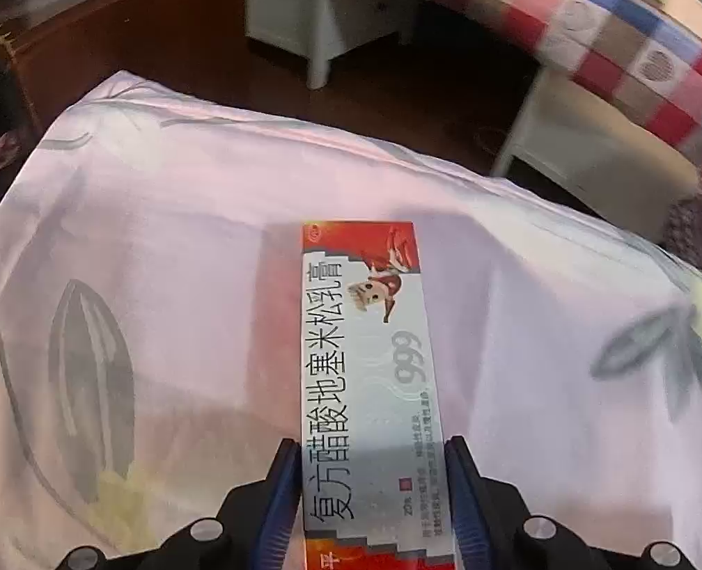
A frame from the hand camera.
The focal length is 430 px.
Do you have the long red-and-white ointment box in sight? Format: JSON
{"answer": true}
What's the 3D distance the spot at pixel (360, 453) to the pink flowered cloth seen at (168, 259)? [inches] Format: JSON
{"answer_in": 4.3}
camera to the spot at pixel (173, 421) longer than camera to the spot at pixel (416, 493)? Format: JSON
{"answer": true}
